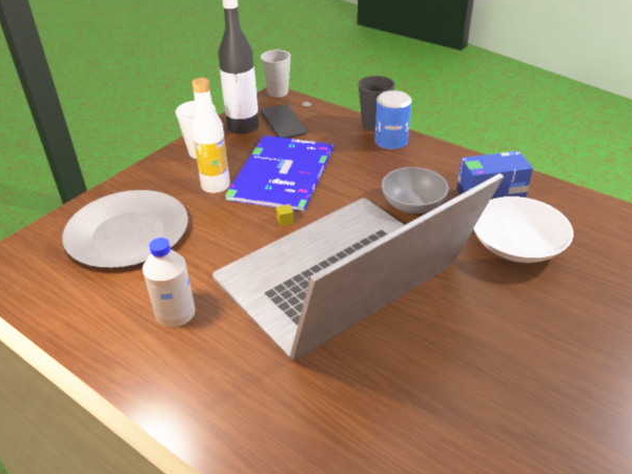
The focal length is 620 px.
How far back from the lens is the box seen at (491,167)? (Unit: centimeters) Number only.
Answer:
119.2
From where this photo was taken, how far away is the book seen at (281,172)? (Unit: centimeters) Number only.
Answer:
130.9
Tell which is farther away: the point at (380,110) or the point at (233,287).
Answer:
point at (380,110)
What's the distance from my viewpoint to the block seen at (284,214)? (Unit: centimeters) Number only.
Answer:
117.4
